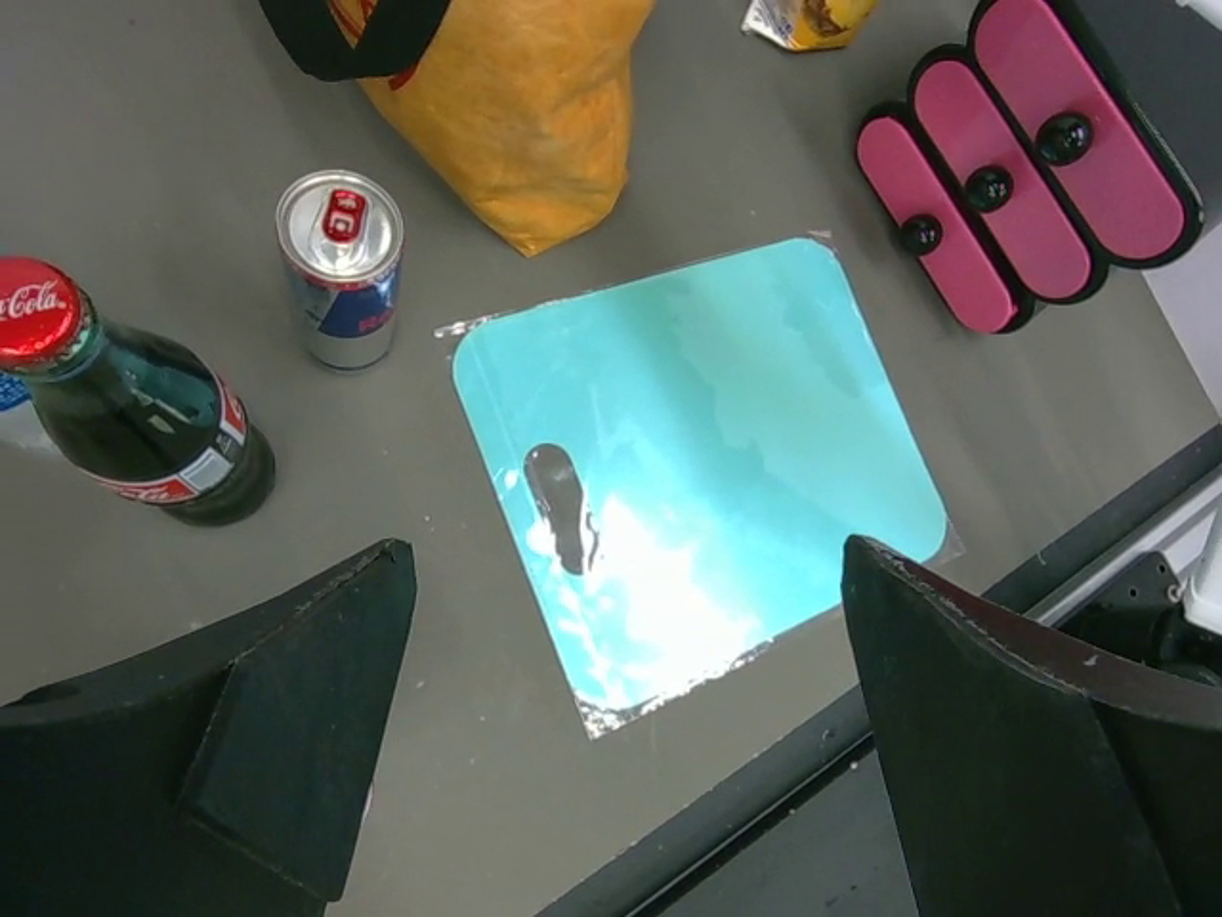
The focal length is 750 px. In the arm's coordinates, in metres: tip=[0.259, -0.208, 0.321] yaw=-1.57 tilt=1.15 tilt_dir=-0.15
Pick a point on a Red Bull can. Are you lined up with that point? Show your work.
Red Bull can: pixel (340, 237)
Going straight down, the gripper lands at: (466, 619)
Gap right in the image ≈ -0.075 m
Gap up in the image ≈ 0.153 m
Image right, in the arm's axes = (cos(yaw), sin(yaw)) = (cos(-1.57), sin(-1.57)) = (0.001, -1.000)
Image up, in the arm's axes = (-sin(yaw), cos(yaw)) = (1.000, 0.001)
Move = gap right * image right + gap up * image up = -0.075 * (0.001, -1.000) + 0.153 * (1.000, 0.001) = (0.153, 0.075) m
New position = tip + move = (0.259, -0.208) + (0.153, 0.075) = (0.412, -0.133) m
Length of the move = sqrt(0.153^2 + 0.075^2) = 0.170 m
Lined up (within 0.02 m)? 0.170 >= 0.02, so no
